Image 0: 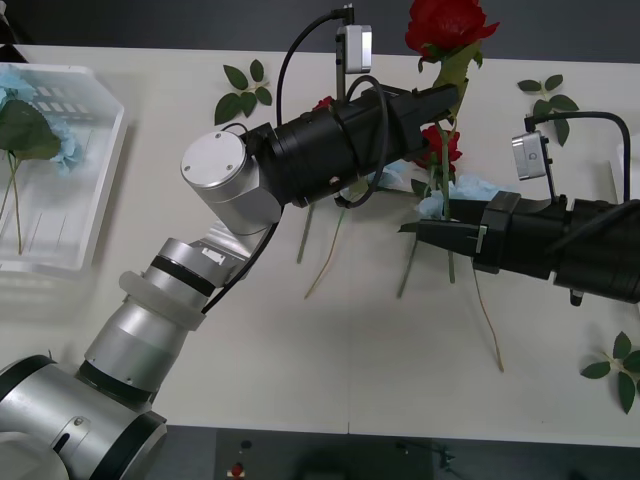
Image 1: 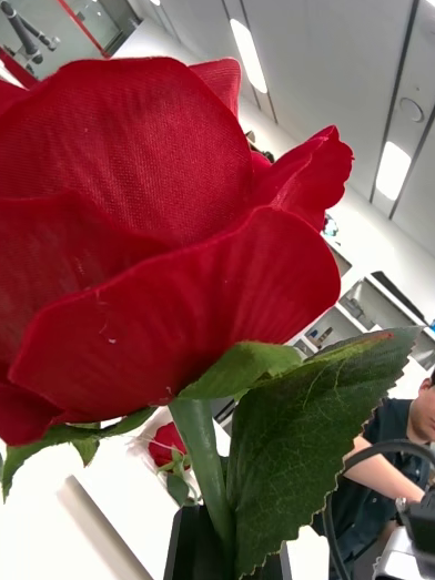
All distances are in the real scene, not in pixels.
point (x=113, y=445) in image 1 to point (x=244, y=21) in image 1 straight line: 480cm
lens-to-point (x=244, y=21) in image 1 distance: 443cm
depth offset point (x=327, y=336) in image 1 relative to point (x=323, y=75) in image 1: 115cm
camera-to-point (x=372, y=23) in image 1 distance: 309cm
